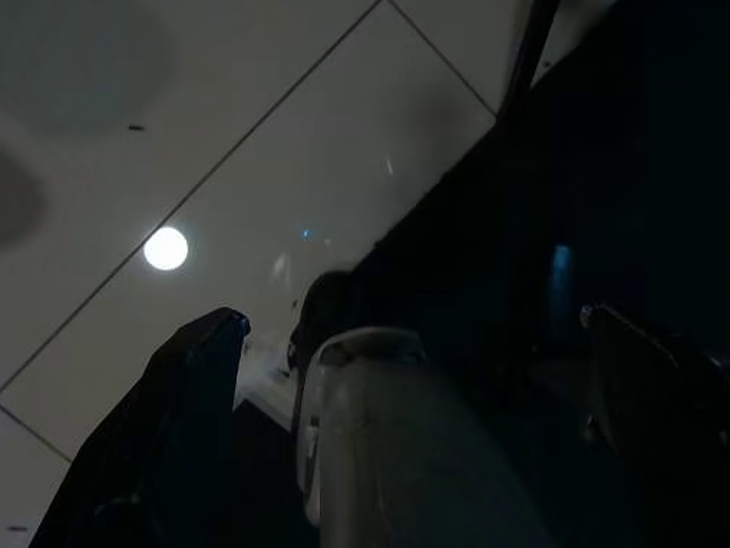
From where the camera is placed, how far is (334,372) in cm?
30.4

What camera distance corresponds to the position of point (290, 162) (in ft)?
1.986

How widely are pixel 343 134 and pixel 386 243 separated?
0.407ft

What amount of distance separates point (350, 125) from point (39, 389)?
0.417m

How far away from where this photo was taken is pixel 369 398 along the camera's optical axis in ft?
0.757

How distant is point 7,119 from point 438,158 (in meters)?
0.428

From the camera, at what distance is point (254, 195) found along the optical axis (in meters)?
0.605

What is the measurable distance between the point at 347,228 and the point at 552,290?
231mm

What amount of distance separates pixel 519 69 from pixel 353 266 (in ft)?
0.870

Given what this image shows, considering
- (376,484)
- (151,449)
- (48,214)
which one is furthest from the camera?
(48,214)

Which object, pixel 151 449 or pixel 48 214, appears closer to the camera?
pixel 151 449

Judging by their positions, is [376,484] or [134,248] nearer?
[376,484]

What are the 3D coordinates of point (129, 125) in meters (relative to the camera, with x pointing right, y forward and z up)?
(-0.234, 0.576, 0.148)

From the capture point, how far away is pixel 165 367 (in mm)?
88

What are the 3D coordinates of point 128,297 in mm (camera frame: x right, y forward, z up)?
(-241, 599, -24)

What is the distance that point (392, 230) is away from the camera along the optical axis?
2.056ft

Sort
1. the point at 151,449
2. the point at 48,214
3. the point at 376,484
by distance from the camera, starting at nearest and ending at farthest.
the point at 151,449, the point at 376,484, the point at 48,214

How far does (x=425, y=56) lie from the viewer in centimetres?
61.1

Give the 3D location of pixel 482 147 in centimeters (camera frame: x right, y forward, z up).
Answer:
(12.9, 63.0, 13.9)

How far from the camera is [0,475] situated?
60.2 cm

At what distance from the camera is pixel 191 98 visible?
0.583 meters

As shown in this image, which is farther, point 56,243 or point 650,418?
point 56,243

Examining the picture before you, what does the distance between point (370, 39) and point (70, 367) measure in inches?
18.02
